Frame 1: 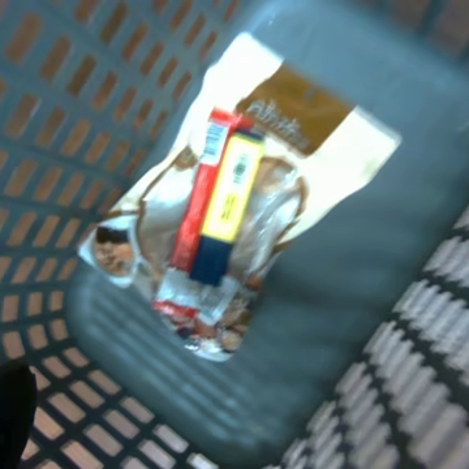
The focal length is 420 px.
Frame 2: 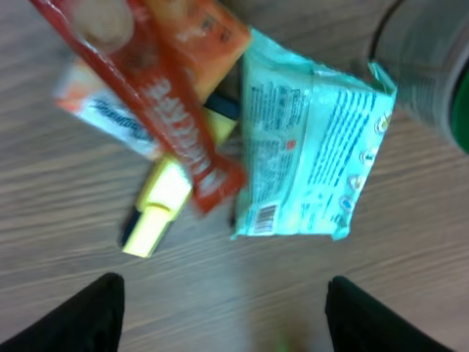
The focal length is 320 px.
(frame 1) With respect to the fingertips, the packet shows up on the right side of the frame.
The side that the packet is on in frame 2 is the right.
